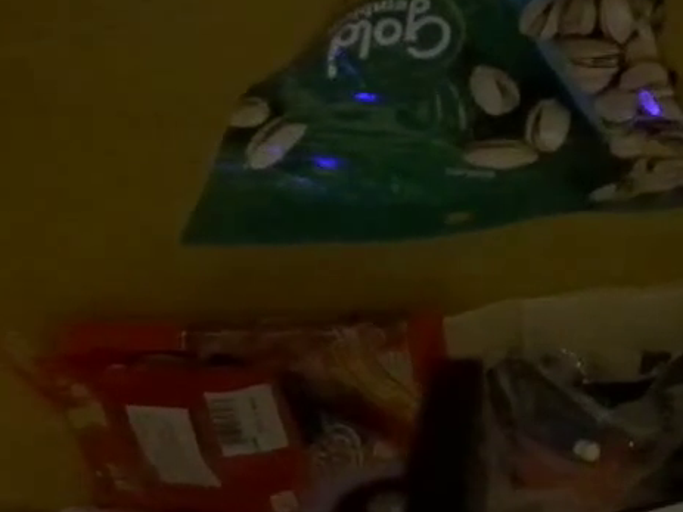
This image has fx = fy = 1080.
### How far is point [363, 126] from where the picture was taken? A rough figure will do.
I'd estimate 32 centimeters.

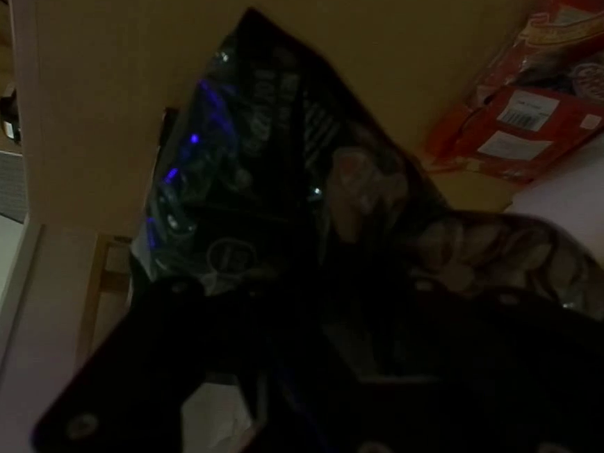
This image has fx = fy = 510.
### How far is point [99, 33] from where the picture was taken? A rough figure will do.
I'd estimate 42 centimeters.

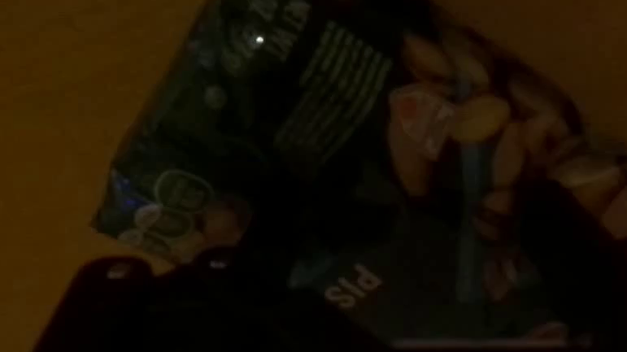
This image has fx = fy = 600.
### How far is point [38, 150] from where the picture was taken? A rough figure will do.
I'd estimate 23 centimeters.

